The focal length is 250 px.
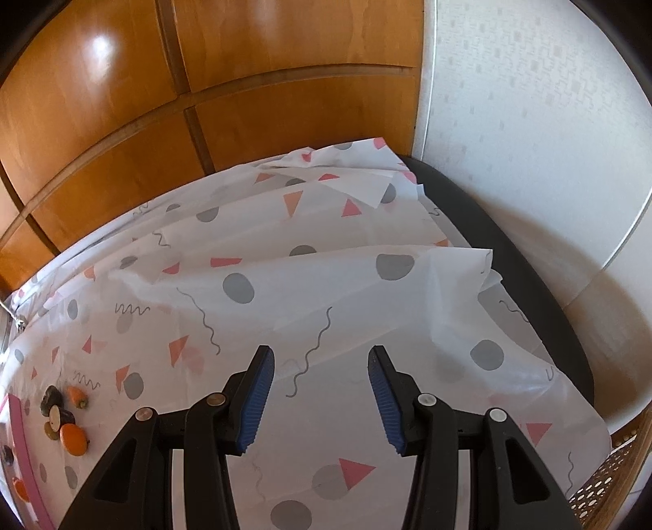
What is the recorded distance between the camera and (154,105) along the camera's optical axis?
0.218 meters

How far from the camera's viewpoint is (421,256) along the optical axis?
0.591 ft

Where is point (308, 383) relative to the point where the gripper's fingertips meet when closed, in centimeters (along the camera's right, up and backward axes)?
(-1.1, -4.1, -5.7)

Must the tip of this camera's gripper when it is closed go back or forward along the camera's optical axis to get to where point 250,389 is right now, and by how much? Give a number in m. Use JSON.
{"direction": "back", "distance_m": 0.047}

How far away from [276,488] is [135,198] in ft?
1.411

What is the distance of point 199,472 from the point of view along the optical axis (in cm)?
4.4

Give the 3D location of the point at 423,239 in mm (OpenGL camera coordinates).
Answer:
(117, 51, -267)

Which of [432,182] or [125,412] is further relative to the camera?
[432,182]

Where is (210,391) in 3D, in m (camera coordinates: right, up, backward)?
(-0.093, -0.091, -0.185)

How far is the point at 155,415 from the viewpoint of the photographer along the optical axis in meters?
0.063

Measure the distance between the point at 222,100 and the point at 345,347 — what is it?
349mm

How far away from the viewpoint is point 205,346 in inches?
8.24

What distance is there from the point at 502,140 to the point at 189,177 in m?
0.468

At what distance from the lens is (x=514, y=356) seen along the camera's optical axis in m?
0.150

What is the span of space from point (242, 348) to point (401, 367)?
13.5 cm

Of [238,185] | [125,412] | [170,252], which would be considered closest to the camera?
[125,412]

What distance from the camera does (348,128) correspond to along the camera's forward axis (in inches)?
14.10

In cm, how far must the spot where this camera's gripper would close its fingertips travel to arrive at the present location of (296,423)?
8.2

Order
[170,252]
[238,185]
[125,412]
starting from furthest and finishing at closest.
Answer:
[238,185]
[170,252]
[125,412]

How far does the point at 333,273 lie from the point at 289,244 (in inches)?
3.65

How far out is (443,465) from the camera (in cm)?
4.6

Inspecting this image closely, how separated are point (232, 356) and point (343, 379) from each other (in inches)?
3.82

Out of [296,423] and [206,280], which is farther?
[206,280]

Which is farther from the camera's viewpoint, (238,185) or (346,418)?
(238,185)

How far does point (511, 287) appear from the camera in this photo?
227 mm

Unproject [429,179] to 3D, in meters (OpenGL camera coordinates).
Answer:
(0.173, 0.167, -0.350)

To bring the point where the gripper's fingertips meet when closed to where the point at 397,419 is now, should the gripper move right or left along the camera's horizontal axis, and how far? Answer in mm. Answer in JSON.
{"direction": "right", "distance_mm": 24}
